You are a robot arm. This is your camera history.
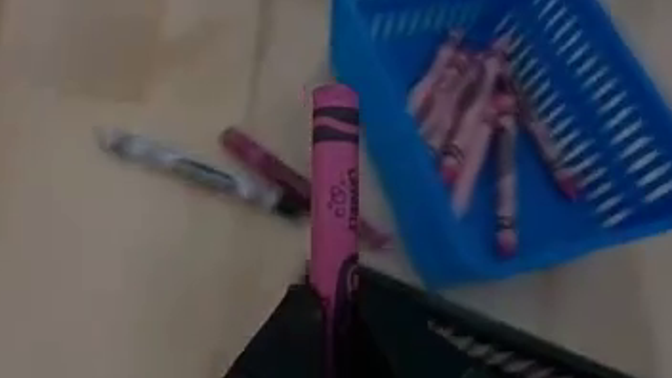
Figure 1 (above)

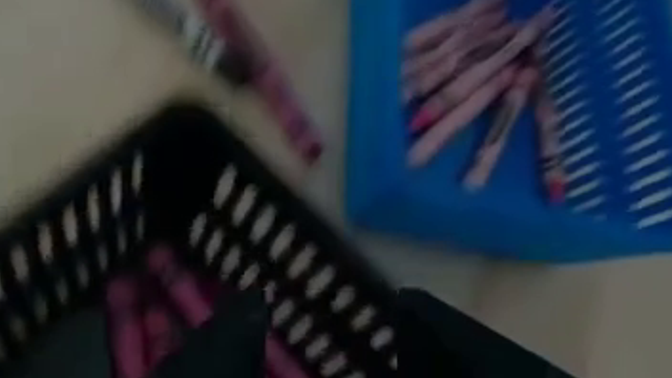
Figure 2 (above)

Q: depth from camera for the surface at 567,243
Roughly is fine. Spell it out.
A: two hundred one millimetres
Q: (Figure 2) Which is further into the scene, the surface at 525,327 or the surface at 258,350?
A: the surface at 525,327
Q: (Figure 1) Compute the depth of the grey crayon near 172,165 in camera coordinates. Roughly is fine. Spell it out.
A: two hundred fifty-six millimetres
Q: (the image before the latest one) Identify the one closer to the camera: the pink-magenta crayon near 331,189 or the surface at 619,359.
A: the pink-magenta crayon near 331,189
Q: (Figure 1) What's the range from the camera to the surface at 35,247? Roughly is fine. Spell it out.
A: two hundred twenty-eight millimetres
